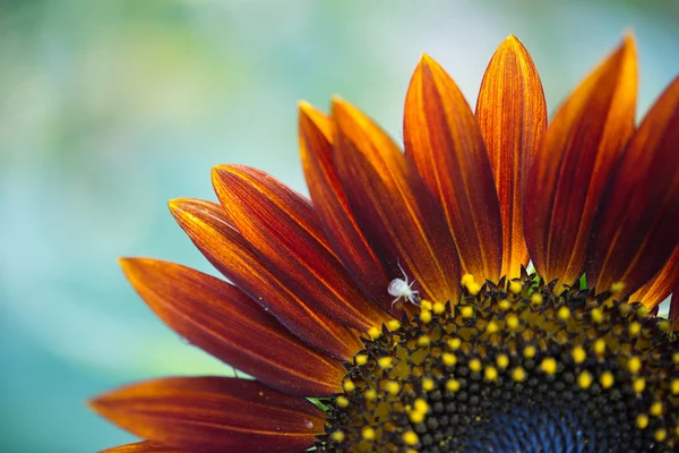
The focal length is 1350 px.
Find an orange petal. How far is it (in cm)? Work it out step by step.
Location: (578, 164)
Endpoints: (540, 273), (628, 37)
Size in pixels = √((628 - 540)² + (273 - 37)²) = 252 px
Physical size ≈ 4.6 cm
Depth = focal length × physical size / size in pixels = 1350 × 4.6 / 252 = 24.6 cm
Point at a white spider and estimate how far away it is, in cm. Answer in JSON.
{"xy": [403, 289], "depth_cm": 25.9}
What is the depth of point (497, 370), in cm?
25.4
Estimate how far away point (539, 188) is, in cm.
24.9
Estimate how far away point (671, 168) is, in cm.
23.5
